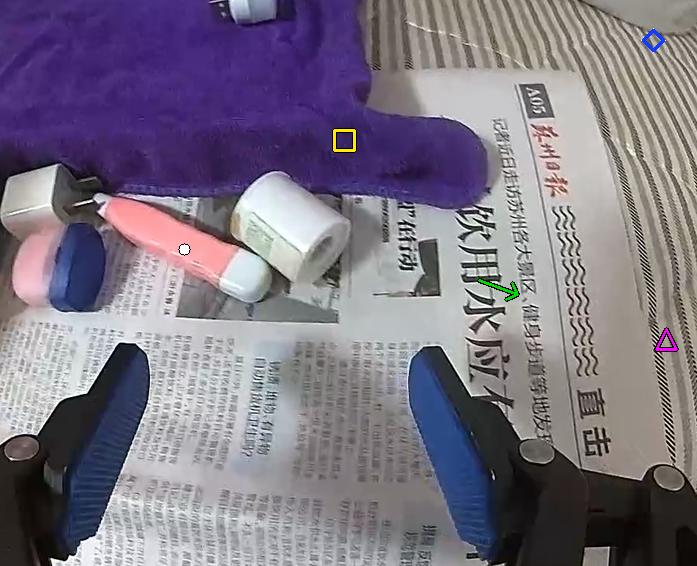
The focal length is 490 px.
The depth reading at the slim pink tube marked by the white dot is 17.1 centimetres.
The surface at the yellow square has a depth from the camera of 16.3 centimetres.
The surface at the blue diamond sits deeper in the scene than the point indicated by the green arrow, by 6.5 centimetres.
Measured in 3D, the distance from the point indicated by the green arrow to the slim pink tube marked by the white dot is 12.3 centimetres.
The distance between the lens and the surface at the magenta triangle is 16.0 centimetres.
